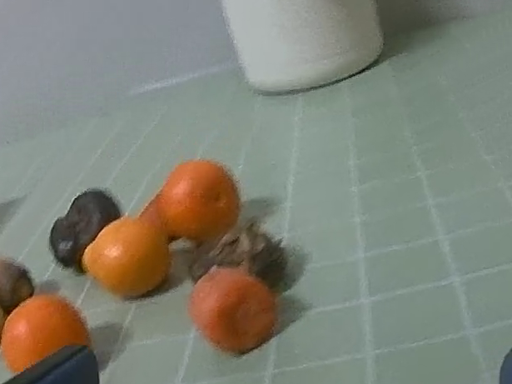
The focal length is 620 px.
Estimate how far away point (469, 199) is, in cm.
29.5
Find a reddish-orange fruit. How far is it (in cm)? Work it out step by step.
Position in the image: (231, 306)
Endpoints: (200, 280), (267, 340)
Apparent size = √((267 − 200)² + (340 − 280)²) = 90 px
Actual size ≈ 3.6 cm
Depth = focal length × actual size / apparent size = 620 × 3.6 / 90 = 24.8 cm
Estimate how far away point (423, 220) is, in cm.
29.1
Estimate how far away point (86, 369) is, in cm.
12.2
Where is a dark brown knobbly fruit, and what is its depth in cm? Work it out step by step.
Position in the image: (249, 249)
Endpoints: (197, 249), (284, 257)
Apparent size = √((284 − 197)² + (257 − 249)²) = 87 px
Actual size ≈ 3.9 cm
Depth = focal length × actual size / apparent size = 620 × 3.9 / 87 = 27.8 cm
